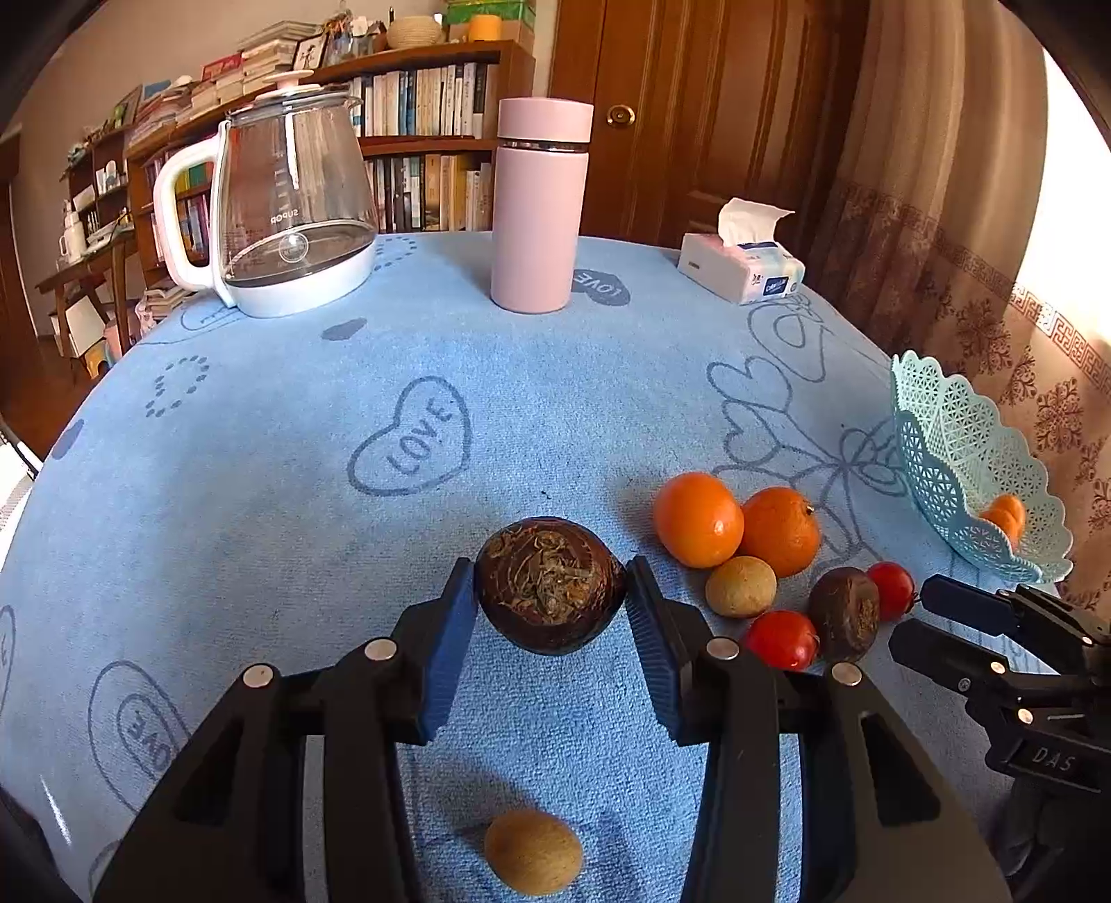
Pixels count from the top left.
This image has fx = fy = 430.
how far away is the tissue box at (x=762, y=271) from the dark wrinkled fruit at (x=549, y=584)
1. 39.5 cm
2. 23.4 cm
1.

Say which is nearer to the lens: the tissue box at (x=762, y=271) or the tan fruit at (x=742, y=587).
1. the tissue box
2. the tan fruit
2.

How wide is the dark wrinkled fruit at (x=549, y=584) from the gripper's point of view?
1. 3.8 cm
2. 6.6 cm
3. 11.3 cm
1.

What depth does the camera see the dark wrinkled fruit at (x=549, y=584) at?
1. 10.6 cm
2. 18.3 cm
1.

